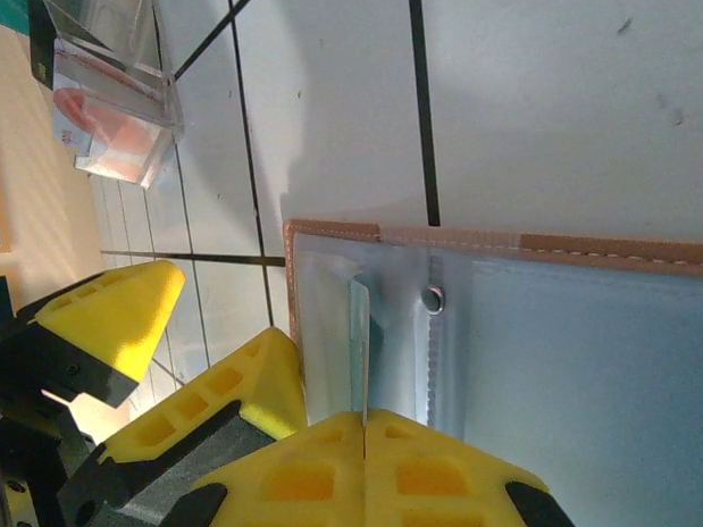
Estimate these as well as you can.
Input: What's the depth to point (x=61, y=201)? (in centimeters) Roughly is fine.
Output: 64 centimeters
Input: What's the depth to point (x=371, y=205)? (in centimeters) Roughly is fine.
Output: 13 centimeters
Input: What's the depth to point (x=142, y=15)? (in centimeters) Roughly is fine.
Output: 25 centimeters
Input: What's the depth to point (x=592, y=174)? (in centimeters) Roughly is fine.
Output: 8 centimeters
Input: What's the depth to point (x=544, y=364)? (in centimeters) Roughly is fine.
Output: 9 centimeters
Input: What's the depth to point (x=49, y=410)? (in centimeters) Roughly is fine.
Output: 18 centimeters
